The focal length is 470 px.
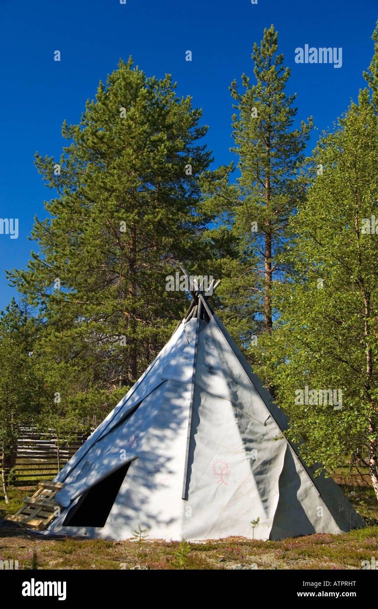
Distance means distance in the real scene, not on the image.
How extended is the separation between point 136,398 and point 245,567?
17.9 feet

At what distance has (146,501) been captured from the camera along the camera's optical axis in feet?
31.3

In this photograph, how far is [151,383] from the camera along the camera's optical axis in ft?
38.6

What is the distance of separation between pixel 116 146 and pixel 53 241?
19.5 ft

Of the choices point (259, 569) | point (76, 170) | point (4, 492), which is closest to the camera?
point (259, 569)

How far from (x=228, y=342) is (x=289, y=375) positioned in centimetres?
222

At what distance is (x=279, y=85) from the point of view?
72.1ft

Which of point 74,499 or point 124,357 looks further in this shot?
point 124,357

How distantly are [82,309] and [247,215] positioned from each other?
27.2ft

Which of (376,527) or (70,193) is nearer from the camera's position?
(376,527)

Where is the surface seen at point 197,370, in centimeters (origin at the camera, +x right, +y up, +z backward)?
(21, -160, -1140)

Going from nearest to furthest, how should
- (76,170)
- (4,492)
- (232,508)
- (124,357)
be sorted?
1. (232,508)
2. (4,492)
3. (124,357)
4. (76,170)

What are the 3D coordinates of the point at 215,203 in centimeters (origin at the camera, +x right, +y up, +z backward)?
(126, 473, -2231)

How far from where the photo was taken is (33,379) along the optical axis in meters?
15.6

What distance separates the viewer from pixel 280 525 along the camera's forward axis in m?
9.48

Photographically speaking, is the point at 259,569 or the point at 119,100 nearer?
the point at 259,569

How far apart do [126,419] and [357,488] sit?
10838 mm

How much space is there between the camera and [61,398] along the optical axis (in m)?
17.8

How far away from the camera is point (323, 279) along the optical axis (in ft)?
35.6

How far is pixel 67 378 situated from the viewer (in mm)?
18031

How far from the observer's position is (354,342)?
10109 mm

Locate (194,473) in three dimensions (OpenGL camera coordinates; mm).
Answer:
(116, -3425, -9617)

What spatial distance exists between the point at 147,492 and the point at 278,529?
270 centimetres
